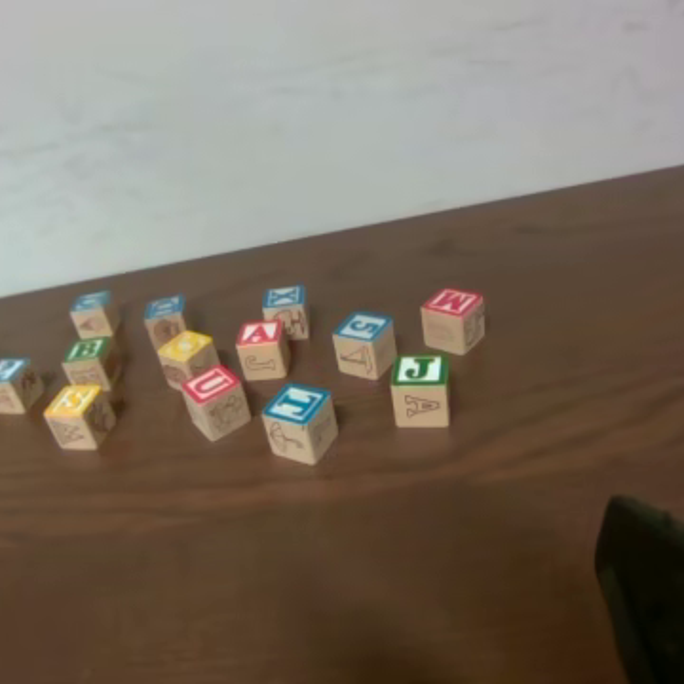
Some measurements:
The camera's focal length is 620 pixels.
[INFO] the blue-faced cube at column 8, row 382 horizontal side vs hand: Left
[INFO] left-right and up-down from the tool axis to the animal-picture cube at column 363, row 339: 2.2 in right, 3.6 in down
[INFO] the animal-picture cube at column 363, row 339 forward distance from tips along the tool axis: 11.1 in
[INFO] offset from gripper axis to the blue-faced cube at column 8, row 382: 7.5 in left, 5.5 in down
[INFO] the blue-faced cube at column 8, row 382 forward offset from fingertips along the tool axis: 12.4 in
